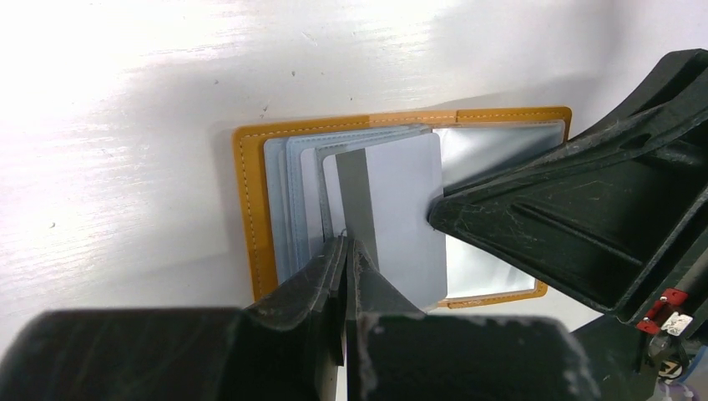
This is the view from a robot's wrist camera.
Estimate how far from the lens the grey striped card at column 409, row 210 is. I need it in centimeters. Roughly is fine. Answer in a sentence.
That's 16 cm.
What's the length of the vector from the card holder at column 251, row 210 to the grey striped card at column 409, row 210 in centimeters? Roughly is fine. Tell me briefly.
About 7 cm apart.
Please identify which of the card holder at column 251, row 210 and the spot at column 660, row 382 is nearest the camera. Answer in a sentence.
That would be the card holder at column 251, row 210.
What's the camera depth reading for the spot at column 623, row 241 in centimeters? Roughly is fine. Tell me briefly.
Maybe 14 cm.
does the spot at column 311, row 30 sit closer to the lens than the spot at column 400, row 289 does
Yes.
